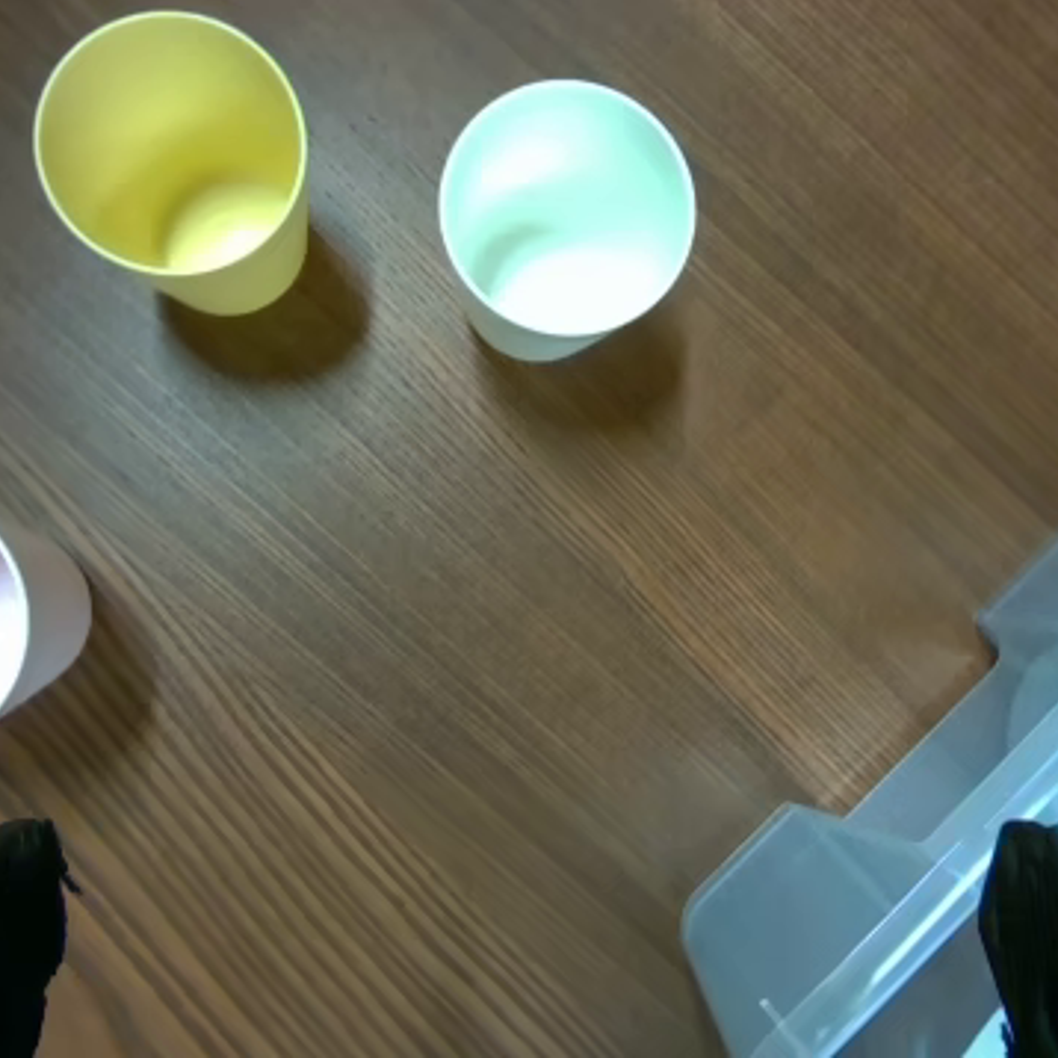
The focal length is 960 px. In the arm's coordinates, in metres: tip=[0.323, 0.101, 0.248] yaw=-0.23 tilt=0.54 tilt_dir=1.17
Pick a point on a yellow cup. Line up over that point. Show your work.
Yellow cup: at (169, 122)
Spot straight below the gripper: (454, 670)
Error right in the picture ≈ -0.100 m
Error up in the picture ≈ 0.184 m
Picture right, in the arm's axes = (cos(yaw), sin(yaw)) = (cos(-0.23), sin(-0.23)) = (0.974, -0.228)
Picture up, in the arm's axes = (-sin(yaw), cos(yaw)) = (0.228, 0.974)
Move = error right · picture right + error up · picture up = -0.100 · (0.974, -0.228) + 0.184 · (0.228, 0.974) = (-0.055, 0.202) m
Target = tip + move = (0.323, 0.101) + (-0.055, 0.202) = (0.268, 0.303) m
Length of the move = √((-0.055)² + 0.202²) = 0.209 m
Lined up before the move (within 0.02 m)? 0.209 ≥ 0.02, so no
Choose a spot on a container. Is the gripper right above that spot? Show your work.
Container: at (855, 938)
Spot straight below the gripper: (454, 670)
Error right in the picture ≈ 0.099 m
Error up in the picture ≈ -0.059 m
Picture right, in the arm's axes = (cos(yaw), sin(yaw)) = (cos(-0.23), sin(-0.23)) = (0.974, -0.228)
Picture up, in the arm's axes = (-sin(yaw), cos(yaw)) = (0.228, 0.974)
Move = error right · picture right + error up · picture up = 0.099 · (0.974, -0.228) + (-0.059) · (0.228, 0.974) = (0.083, -0.080) m
Target = tip + move = (0.323, 0.101) + (0.083, -0.080) = (0.406, 0.021) m
Length of the move = √(0.083² + (-0.080)²) = 0.115 m
Lined up (within 0.02 m)? 0.115 ≥ 0.02, so no
